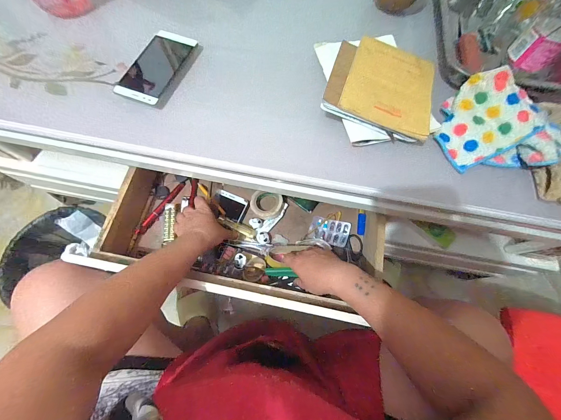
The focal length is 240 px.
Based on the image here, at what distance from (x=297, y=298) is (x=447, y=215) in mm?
266

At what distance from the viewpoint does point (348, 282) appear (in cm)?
33.5

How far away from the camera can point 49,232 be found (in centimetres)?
59.7

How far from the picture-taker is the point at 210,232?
0.403m

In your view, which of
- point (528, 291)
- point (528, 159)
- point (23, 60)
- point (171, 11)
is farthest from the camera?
point (528, 291)

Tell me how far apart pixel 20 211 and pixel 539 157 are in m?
1.319

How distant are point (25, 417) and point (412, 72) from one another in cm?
55.9

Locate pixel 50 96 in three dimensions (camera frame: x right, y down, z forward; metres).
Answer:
(-0.344, -0.169, 0.363)

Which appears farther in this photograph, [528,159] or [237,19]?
[237,19]

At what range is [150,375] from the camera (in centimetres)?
36.1

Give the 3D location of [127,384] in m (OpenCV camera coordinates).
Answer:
(-0.215, 0.246, 0.340)

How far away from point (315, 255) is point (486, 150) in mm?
280

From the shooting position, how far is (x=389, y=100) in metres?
0.344

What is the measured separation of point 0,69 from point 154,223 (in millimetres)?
321

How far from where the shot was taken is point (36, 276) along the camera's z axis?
36.4cm

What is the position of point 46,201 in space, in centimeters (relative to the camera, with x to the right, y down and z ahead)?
(-80.7, -2.9, 83.6)

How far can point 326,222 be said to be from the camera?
1.675 feet

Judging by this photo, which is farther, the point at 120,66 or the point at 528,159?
the point at 120,66

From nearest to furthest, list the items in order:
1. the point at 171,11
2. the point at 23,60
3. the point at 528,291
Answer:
the point at 23,60, the point at 171,11, the point at 528,291

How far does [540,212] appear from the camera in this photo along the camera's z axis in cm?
33.1

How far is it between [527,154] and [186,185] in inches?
22.81

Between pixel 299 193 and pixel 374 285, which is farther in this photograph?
pixel 299 193

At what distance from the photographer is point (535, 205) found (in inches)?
13.08
